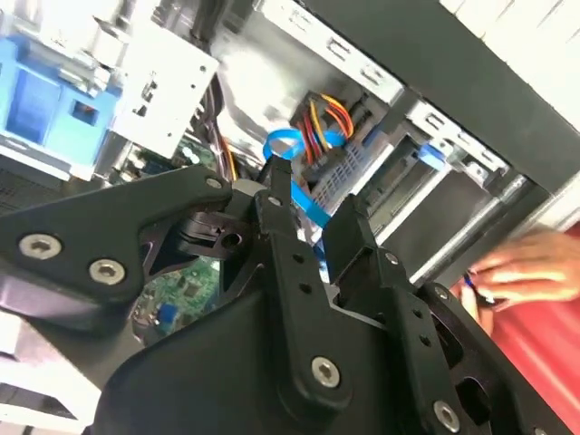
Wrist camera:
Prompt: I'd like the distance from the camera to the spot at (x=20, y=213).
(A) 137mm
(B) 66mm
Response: B

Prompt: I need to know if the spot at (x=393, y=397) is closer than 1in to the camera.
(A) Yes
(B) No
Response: B

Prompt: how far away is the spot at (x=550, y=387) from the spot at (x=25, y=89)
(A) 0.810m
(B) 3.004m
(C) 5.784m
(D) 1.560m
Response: A

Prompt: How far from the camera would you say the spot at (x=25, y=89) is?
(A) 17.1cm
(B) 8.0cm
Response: A

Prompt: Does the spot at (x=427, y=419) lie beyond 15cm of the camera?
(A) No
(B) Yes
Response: A

